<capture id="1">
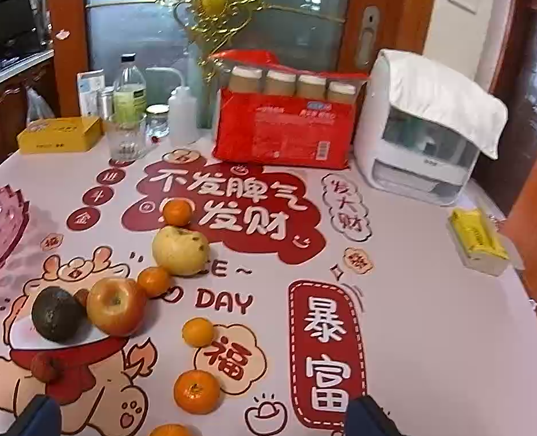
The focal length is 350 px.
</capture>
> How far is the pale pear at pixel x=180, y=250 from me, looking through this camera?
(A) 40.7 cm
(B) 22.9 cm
(A)
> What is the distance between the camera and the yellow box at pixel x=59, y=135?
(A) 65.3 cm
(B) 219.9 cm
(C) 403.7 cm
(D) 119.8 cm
(A)
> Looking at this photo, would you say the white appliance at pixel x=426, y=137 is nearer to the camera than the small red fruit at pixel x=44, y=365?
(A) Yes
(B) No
(B)
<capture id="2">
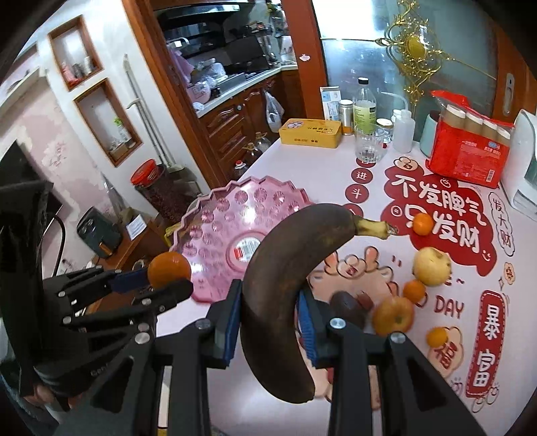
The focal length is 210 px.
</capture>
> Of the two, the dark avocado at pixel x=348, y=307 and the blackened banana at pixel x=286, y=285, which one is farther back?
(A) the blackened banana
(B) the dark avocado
(B)
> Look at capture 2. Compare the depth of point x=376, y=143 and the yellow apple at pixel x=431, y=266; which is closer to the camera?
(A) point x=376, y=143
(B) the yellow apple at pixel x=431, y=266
(B)
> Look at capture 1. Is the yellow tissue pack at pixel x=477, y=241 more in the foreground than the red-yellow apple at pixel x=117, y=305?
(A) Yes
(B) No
(B)
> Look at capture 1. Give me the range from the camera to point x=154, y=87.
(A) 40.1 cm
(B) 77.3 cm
(B)
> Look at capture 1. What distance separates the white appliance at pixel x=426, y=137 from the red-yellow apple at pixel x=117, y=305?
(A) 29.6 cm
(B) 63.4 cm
(B)
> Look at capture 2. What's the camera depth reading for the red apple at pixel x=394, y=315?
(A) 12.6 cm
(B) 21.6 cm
(B)
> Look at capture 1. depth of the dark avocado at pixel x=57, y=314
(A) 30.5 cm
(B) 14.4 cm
(A)
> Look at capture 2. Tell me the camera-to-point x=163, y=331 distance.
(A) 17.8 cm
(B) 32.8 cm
(B)
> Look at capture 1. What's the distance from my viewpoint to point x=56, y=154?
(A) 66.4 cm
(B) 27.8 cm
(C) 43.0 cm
(A)
